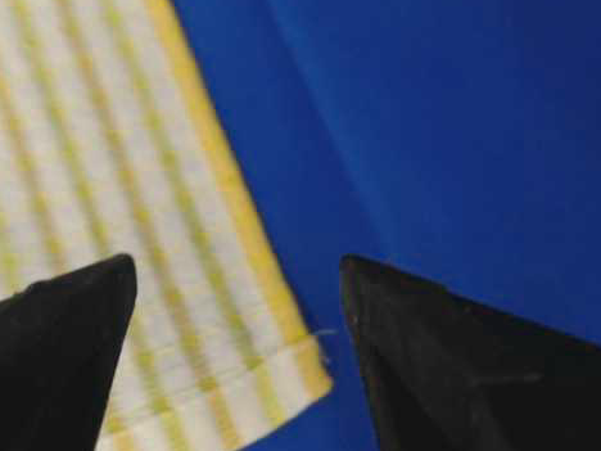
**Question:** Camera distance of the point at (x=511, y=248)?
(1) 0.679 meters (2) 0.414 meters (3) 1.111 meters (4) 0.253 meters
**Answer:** (4)

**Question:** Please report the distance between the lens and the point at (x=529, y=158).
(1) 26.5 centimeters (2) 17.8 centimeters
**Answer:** (1)

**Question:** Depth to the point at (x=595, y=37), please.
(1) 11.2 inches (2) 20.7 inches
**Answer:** (1)

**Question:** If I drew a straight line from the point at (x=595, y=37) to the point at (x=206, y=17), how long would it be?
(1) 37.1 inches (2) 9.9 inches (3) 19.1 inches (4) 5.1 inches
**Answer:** (4)

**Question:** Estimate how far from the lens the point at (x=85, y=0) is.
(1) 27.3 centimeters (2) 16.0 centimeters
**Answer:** (1)

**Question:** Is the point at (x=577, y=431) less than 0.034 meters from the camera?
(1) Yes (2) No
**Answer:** (2)

